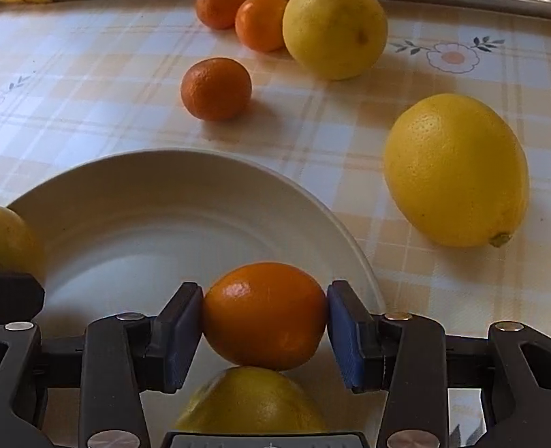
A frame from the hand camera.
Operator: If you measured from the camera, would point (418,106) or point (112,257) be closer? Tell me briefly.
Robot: Point (418,106) is the nearer one.
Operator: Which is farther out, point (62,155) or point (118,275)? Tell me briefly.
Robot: Point (62,155), by depth.
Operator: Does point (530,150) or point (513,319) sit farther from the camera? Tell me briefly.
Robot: The more distant is point (530,150).
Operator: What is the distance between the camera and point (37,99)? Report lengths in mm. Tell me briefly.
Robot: Its depth is about 313mm.
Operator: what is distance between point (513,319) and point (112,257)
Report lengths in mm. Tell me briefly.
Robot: Approximately 169mm.
